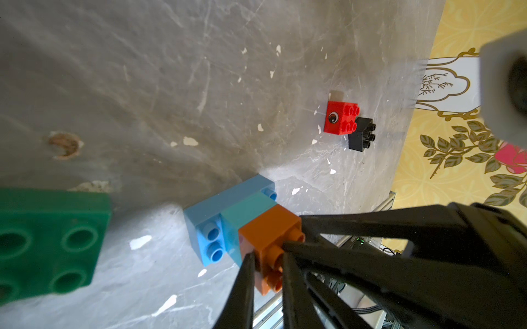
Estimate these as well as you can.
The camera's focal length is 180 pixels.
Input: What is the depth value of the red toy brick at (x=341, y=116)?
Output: 18.9 cm, roughly.
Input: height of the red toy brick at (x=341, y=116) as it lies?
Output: It's 2.4 cm tall.
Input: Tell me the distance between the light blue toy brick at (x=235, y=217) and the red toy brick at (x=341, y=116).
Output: About 14.4 cm, straight-line.
